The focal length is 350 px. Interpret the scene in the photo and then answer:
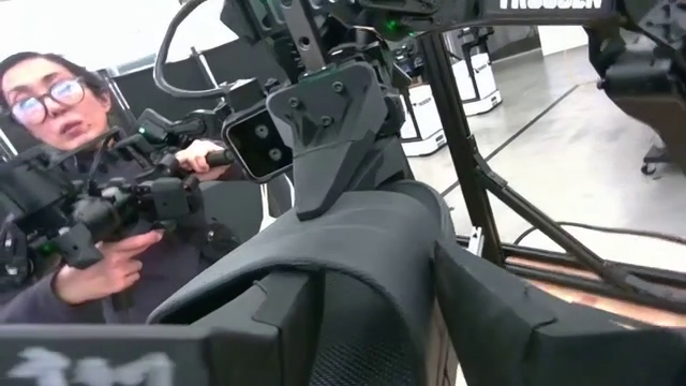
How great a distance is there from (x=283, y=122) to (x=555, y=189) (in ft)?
8.844

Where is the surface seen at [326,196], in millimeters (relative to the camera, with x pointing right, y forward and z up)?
(-7, 139, -1)

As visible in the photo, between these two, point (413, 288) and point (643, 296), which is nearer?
point (413, 288)

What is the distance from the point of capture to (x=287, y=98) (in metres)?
0.170

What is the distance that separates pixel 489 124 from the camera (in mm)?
4165

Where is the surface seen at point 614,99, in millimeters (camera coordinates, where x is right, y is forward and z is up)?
(269, 344, 96)

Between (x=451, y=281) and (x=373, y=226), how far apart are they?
0.032m

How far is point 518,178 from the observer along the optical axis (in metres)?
2.750

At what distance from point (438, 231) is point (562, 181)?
9.144ft

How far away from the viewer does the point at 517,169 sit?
2.887 meters

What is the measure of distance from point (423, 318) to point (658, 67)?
349 millimetres

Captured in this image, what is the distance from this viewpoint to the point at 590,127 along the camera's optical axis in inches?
121.50

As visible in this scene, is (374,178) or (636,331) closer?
(636,331)

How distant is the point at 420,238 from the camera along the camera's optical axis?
0.382ft

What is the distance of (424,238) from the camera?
4.65 inches

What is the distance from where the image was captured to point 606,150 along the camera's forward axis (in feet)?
8.616

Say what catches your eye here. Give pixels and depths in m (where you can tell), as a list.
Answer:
- strap (354, 247): 0.099 m
- person (66, 116)

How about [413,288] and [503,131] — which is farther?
[503,131]
